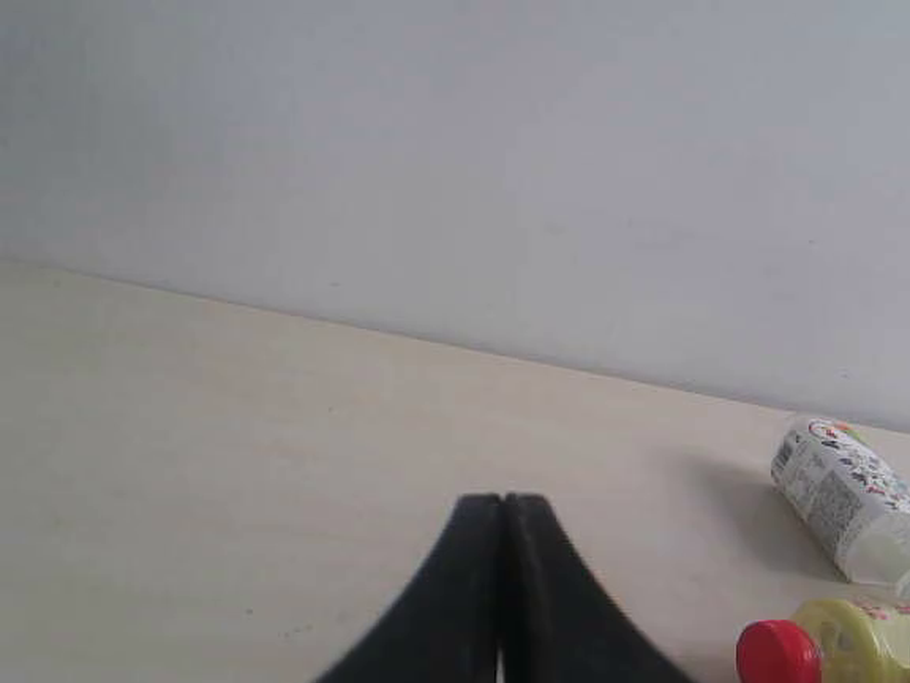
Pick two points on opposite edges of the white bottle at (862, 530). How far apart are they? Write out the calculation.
Actual size ≈ 6.6 cm
Endpoints: (834, 558), (908, 487)
Size in the image = √((908 − 834)² + (558 − 487)²) = 103 px
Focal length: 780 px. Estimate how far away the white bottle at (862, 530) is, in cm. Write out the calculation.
Depth = focal length × actual size ÷ size in the image = 780 × 6.6 ÷ 103 = 50.0 cm
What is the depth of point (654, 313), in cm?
71.9
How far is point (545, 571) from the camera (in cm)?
9.1
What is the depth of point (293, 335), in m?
0.65
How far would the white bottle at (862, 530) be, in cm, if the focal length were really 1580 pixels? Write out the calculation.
Depth = focal length × actual size ÷ size in the image = 1580 × 6.6 ÷ 103 = 101.2 cm
